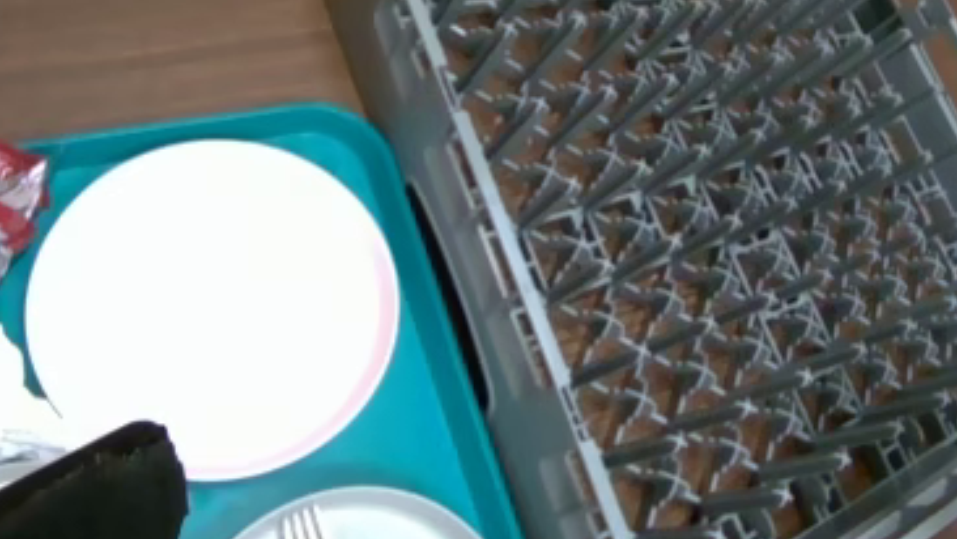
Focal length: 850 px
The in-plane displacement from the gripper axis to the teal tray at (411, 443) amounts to 10.0 centimetres to the left and 28.6 centimetres down.
